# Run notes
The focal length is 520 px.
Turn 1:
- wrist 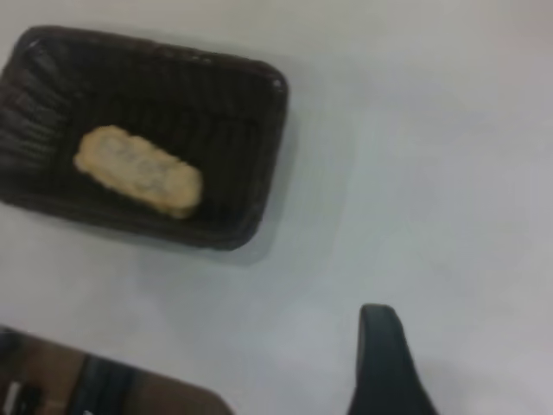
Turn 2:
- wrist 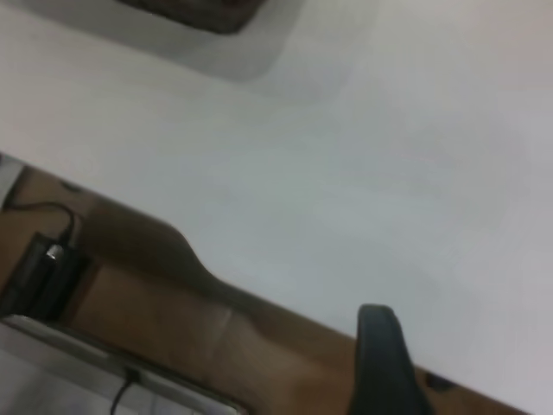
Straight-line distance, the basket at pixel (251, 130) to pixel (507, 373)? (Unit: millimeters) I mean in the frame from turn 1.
roughly 371 mm

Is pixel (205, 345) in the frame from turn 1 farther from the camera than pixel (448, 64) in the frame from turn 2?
yes

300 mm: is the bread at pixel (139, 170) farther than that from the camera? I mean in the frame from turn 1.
yes

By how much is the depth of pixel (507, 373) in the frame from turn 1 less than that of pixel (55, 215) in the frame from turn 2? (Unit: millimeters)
852 mm

